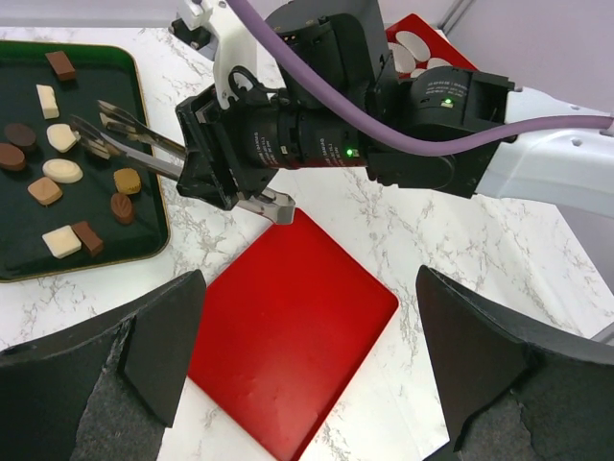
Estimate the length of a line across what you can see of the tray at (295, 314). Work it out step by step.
Physical size: about 24.5 cm
Edges: (222, 407), (355, 261)
Size in pixels = sqrt((355 - 222)^2 + (407 - 261)^2) = 197 px
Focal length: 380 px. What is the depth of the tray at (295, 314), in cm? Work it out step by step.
Distance = focal length * physical size / size in pixels = 380 * 24.5 / 197 = 47.3 cm
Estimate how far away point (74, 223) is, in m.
0.420
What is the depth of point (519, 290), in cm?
61.3
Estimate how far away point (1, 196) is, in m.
0.405
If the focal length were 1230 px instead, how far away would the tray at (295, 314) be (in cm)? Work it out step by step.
Distance = focal length * physical size / size in pixels = 1230 * 24.5 / 197 = 153.0 cm
